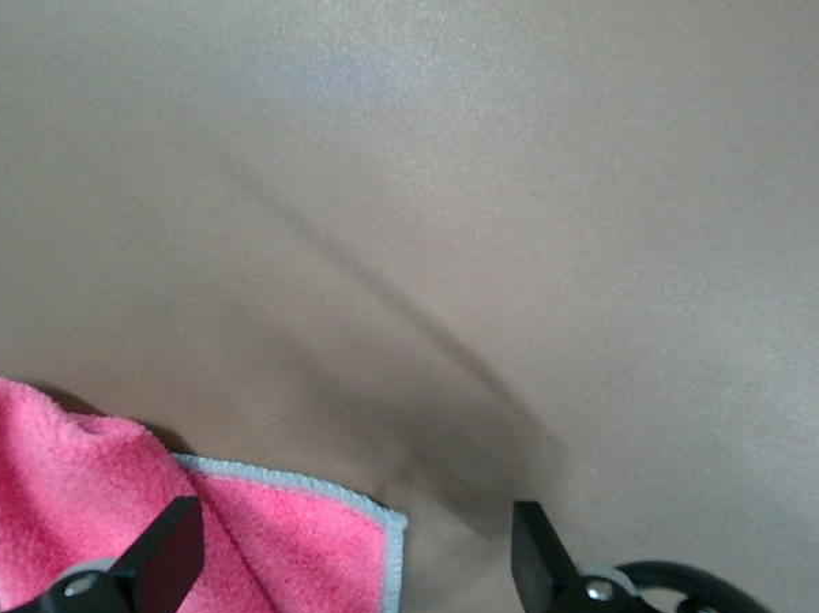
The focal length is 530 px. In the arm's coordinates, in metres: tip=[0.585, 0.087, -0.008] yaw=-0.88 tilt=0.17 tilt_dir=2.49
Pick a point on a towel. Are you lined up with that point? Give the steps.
Towel: pixel (59, 486)
Where the gripper would land: (362, 510)
Offset right in the image ≈ -0.088 m
Offset up in the image ≈ 0.011 m
Image right, in the arm's axes = (cos(yaw), sin(yaw)) = (cos(-0.88), sin(-0.88)) = (0.637, -0.771)
Image up, in the arm's axes = (-sin(yaw), cos(yaw)) = (0.771, 0.637)
Move = offset right * image right + offset up * image up = -0.088 * (0.637, -0.771) + 0.011 * (0.771, 0.637) = (-0.048, 0.075) m
Goal = tip + move = (0.585, 0.087) + (-0.048, 0.075) = (0.537, 0.162) m
Length of the move = sqrt((-0.048)^2 + 0.075^2) = 0.089 m
Lined up (within 0.02 m)? 0.089 >= 0.02, so no
